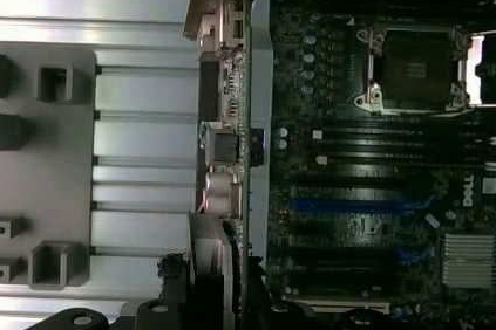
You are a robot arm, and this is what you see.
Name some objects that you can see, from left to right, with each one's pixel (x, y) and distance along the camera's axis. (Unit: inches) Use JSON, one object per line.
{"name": "blue plastic part", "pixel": [303, 205], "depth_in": 15.1}
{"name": "blue plastic part", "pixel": [407, 258], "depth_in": 14.7}
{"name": "square CPU chip", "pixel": [418, 67], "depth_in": 15.0}

